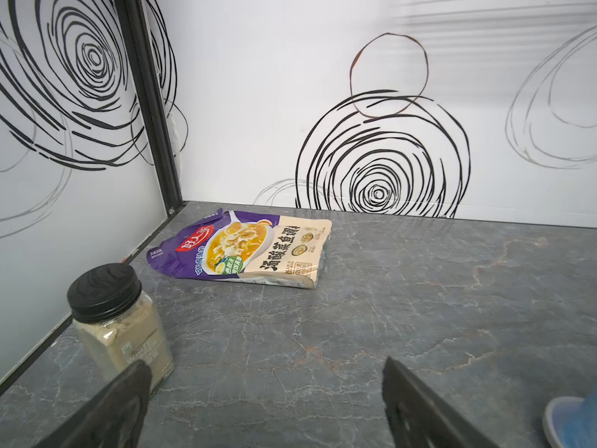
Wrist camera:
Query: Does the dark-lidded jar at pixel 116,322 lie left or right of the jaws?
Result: Left.
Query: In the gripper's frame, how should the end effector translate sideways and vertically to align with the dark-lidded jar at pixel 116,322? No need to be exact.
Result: Left 0.10 metres, then down 0.04 metres.
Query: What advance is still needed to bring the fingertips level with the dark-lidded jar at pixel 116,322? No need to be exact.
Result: 0.06 metres.
